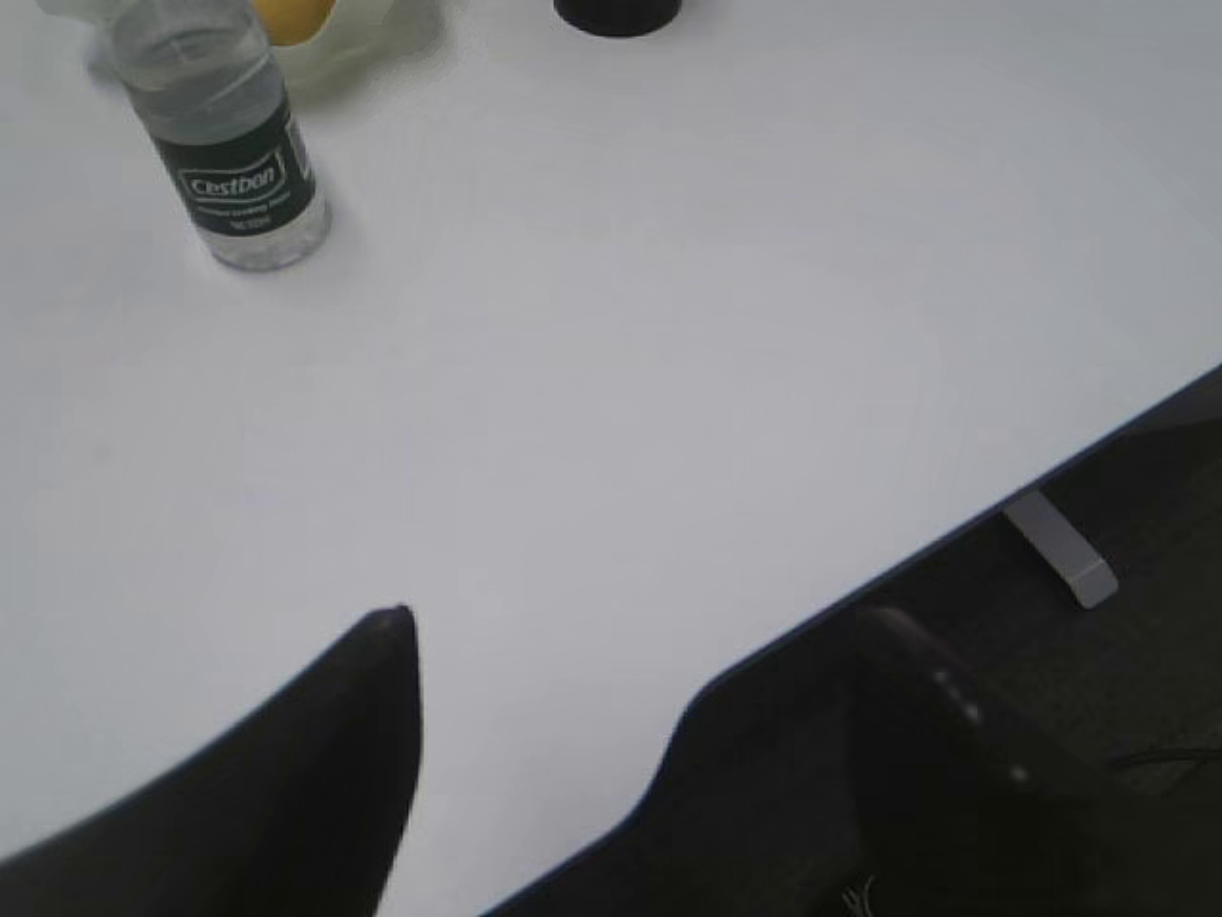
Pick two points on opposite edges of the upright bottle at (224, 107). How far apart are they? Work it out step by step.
Real size ≈ 5.7 cm
Opposite edges: (155, 149), (279, 74)
Size in pixels = √((279 − 155)² + (149 − 74)²) = 145 px
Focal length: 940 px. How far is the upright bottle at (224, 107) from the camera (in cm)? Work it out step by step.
Distance from the camera = focal length × real size / size in pixels = 940 × 5.7 / 145 = 37.0 cm
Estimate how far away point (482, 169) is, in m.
0.455
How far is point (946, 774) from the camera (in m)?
0.088
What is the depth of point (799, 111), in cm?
48.0
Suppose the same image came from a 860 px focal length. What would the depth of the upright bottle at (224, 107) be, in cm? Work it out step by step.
Distance from the camera = focal length × real size / size in pixels = 860 × 5.7 / 145 = 33.8 cm
